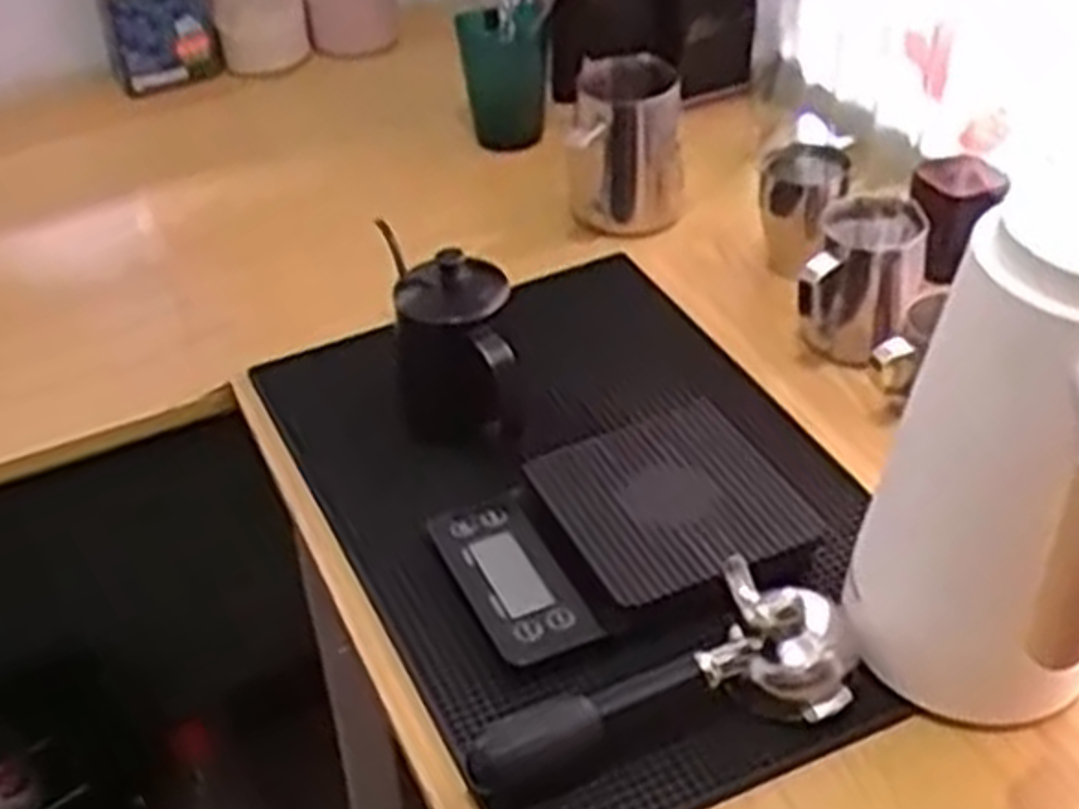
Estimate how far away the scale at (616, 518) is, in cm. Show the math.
Opposite edges: (460, 591), (780, 474)
Actual span ≈ 19.3 cm
Span in pixels = sqrt((780 - 460)^2 + (591 - 474)^2) = 341 px
Focal length ≈ 1300 px
Distance = focal length * actual span / span in pixels = 1300 * 19.3 / 341 = 73.6 cm
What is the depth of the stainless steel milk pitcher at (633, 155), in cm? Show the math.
Opposite edges: (623, 55), (627, 236)
Actual span ≈ 14.0 cm
Span in pixels = sqrt((627 - 623)^2 + (236 - 55)^2) = 181 px
Distance = focal length * actual span / span in pixels = 1300 * 14.0 / 181 = 100.6 cm
